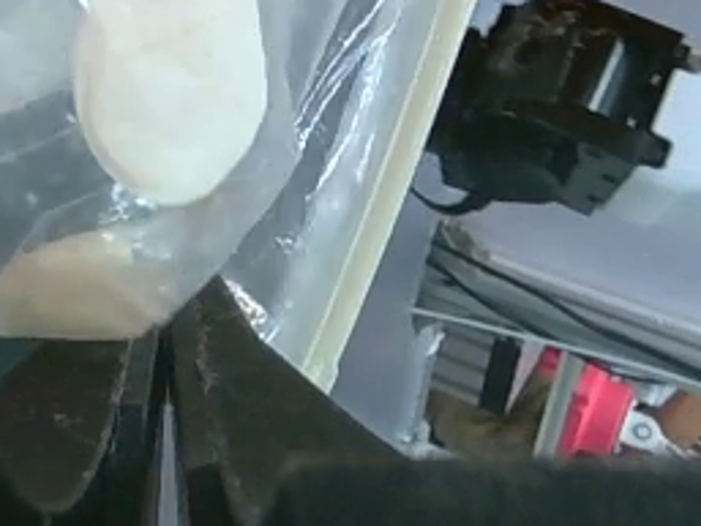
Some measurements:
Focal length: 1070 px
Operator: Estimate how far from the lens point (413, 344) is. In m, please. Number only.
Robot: 0.877
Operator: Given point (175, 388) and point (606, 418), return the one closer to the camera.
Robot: point (175, 388)
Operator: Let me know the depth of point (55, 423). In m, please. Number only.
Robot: 0.082
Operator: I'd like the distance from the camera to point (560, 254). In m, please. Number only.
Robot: 0.840
